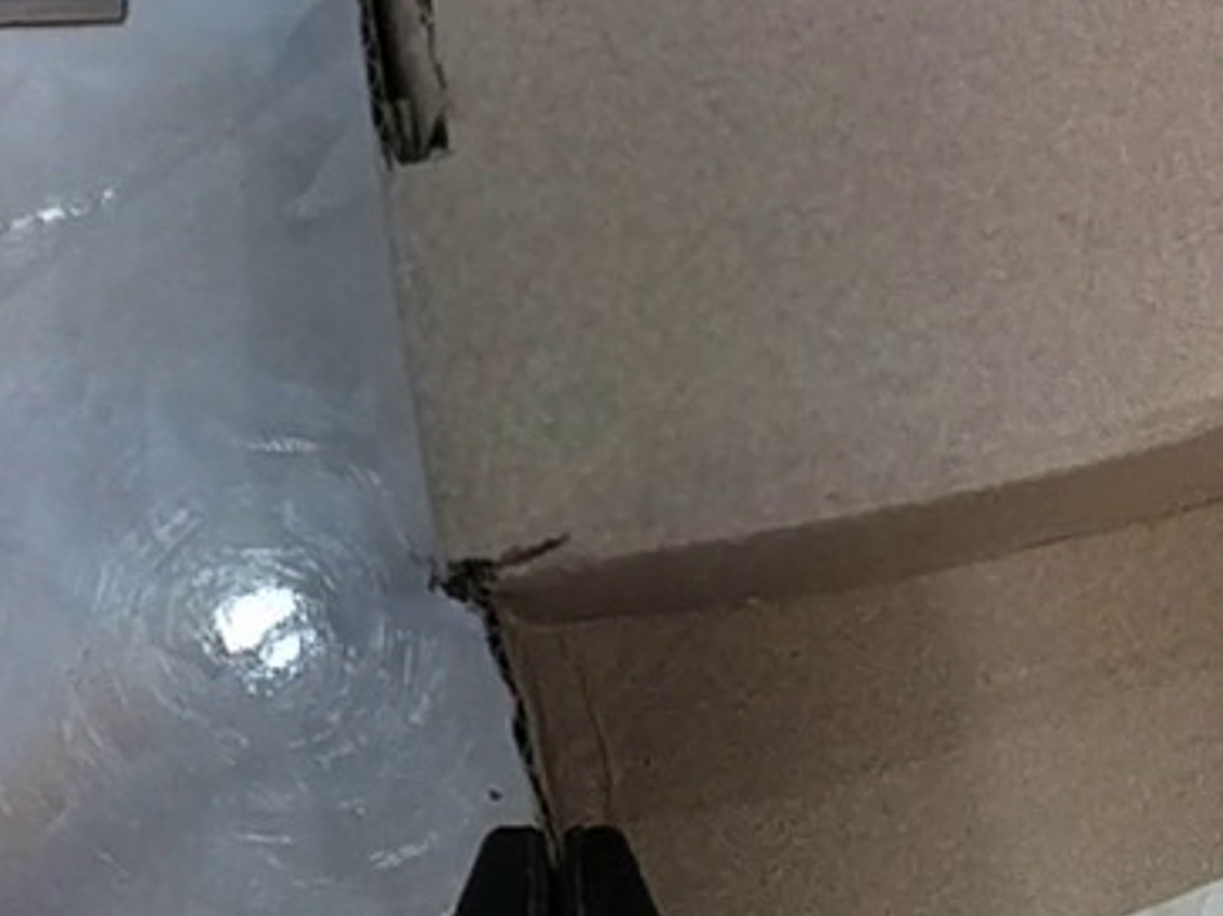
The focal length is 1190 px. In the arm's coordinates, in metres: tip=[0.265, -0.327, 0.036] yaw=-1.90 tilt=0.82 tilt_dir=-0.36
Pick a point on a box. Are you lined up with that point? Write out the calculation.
Box: at (992, 85)
Going straight down, the gripper lands at: (544, 839)
Error right in the picture ≈ 0.038 m
Error up in the picture ≈ 0.062 m
Picture right, in the arm's axes = (cos(yaw), sin(yaw)) = (cos(-1.90), sin(-1.90)) = (-0.323, -0.946)
Picture up, in the arm's axes = (-sin(yaw), cos(yaw)) = (0.946, -0.323)
Move = error right × picture right + error up × picture up = 0.038 × (-0.323, -0.946) + 0.062 × (0.946, -0.323) = (0.046, -0.056) m
Goal = tip + move = (0.265, -0.327) + (0.046, -0.056) = (0.311, -0.383) m
Length of the move = √(0.046² + (-0.056)²) = 0.072 m
Lined up (within 0.02 m)? 0.072 ≥ 0.02, so no
